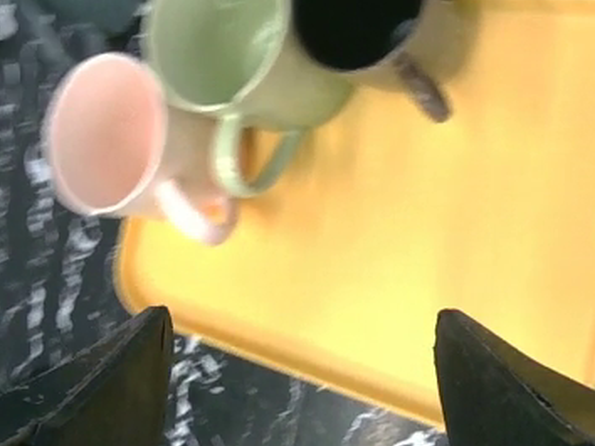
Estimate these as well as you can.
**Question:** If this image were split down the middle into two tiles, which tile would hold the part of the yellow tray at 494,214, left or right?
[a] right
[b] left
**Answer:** [a]

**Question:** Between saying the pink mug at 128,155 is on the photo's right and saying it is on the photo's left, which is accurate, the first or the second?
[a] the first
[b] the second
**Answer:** [b]

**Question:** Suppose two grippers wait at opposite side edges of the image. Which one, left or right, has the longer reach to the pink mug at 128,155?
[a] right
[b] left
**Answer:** [a]

